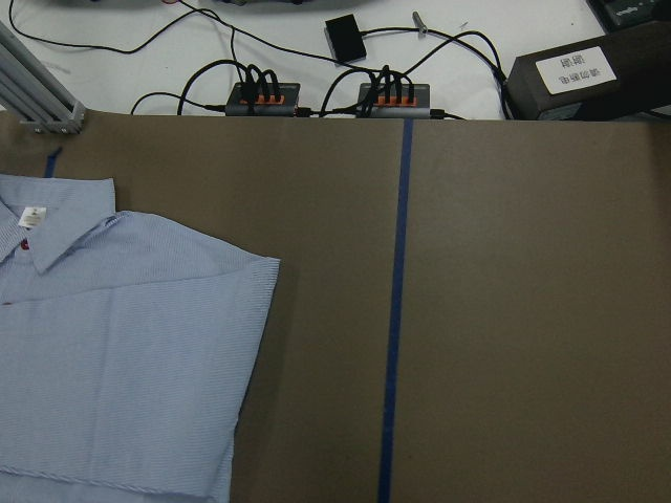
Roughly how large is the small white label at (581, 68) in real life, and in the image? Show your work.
Physical size: about 7.9 cm
Edge pixels: (543, 79), (607, 62)
Size in the image = sqrt((607 - 543)^2 + (79 - 62)^2) = 66 px
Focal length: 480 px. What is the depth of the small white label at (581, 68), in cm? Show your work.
Distance from the camera = focal length * physical size / size in the image = 480 * 7.9 / 66 = 57.5 cm
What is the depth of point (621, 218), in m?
0.474
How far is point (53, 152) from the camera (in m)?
0.555
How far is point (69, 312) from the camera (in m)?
0.493
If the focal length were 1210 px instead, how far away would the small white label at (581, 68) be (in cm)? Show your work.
Distance from the camera = focal length * physical size / size in the image = 1210 * 7.9 / 66 = 144.8 cm
